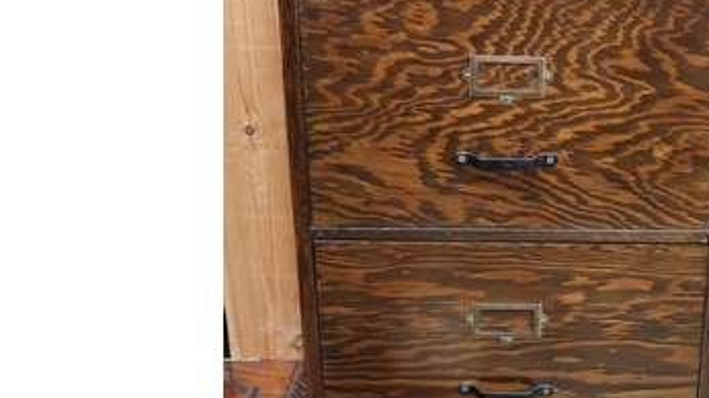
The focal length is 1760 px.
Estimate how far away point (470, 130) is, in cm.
187.8
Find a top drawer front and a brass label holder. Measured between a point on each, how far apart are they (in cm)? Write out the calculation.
Top drawer front: at (578, 111), depth ≈ 187.0 cm
Brass label holder: at (507, 331), depth ≈ 199.6 cm
Offset in the image plane ≈ 24.5 cm
Depth offset = 199.6 - 187.0 = 12.6 cm
Distance = √(offset in the image plane² + depth offset²) = √(24.5² + 12.6²) = 27.6 cm
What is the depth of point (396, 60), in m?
1.844
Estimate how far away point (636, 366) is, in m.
2.016
